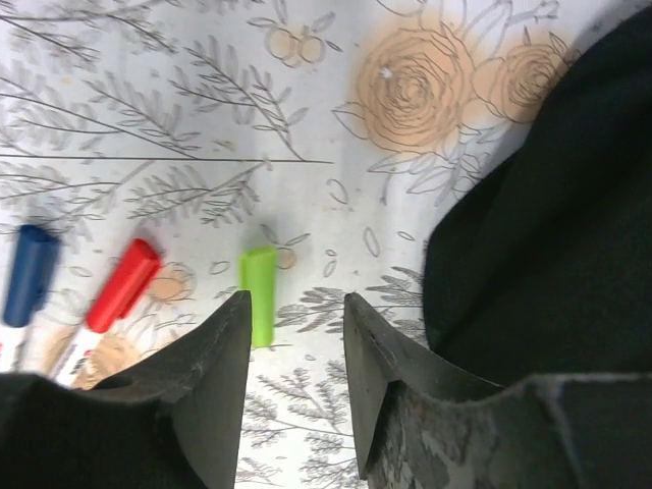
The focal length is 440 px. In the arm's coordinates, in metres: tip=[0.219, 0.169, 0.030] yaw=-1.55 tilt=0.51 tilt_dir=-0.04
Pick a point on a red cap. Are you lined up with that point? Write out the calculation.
Red cap: at (138, 267)
Where the gripper would land: (295, 267)
Offset right in the image ≈ -0.058 m
Offset up in the image ≈ 0.005 m
Image right, in the arm's axes = (cos(yaw), sin(yaw)) = (cos(-1.55), sin(-1.55)) = (0.021, -1.000)
Image up, in the arm's axes = (-sin(yaw), cos(yaw)) = (1.000, 0.021)
Move = offset right × image right + offset up × image up = -0.058 × (0.021, -1.000) + 0.005 × (1.000, 0.021) = (0.004, 0.058) m
Goal = tip + move = (0.219, 0.169) + (0.004, 0.058) = (0.223, 0.227) m
Distance to move = √(0.004² + 0.058²) = 0.058 m
Lined up (within 0.02 m)? 0.058 ≥ 0.02, so no
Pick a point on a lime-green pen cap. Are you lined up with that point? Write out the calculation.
Lime-green pen cap: at (258, 260)
Where the gripper would land: (295, 267)
Offset right in the image ≈ -0.014 m
Offset up in the image ≈ 0.005 m
Image right, in the arm's axes = (cos(yaw), sin(yaw)) = (cos(-1.55), sin(-1.55)) = (0.021, -1.000)
Image up, in the arm's axes = (-sin(yaw), cos(yaw)) = (1.000, 0.021)
Move = offset right × image right + offset up × image up = -0.014 × (0.021, -1.000) + 0.005 × (1.000, 0.021) = (0.005, 0.014) m
Goal = tip + move = (0.219, 0.169) + (0.005, 0.014) = (0.224, 0.183) m
Distance to move = √(0.005² + 0.014²) = 0.015 m
Lined up (within 0.02 m)? 0.015 < 0.02, so yes
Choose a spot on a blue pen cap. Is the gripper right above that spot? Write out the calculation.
Blue pen cap: at (36, 257)
Where the gripper would land: (295, 267)
Offset right in the image ≈ -0.095 m
Offset up in the image ≈ 0.010 m
Image right, in the arm's axes = (cos(yaw), sin(yaw)) = (cos(-1.55), sin(-1.55)) = (0.021, -1.000)
Image up, in the arm's axes = (-sin(yaw), cos(yaw)) = (1.000, 0.021)
Move = offset right × image right + offset up × image up = -0.095 × (0.021, -1.000) + 0.010 × (1.000, 0.021) = (0.008, 0.095) m
Goal = tip + move = (0.219, 0.169) + (0.008, 0.095) = (0.227, 0.264) m
Distance to move = √(0.008² + 0.095²) = 0.095 m
Lined up (within 0.02 m)? 0.095 ≥ 0.02, so no
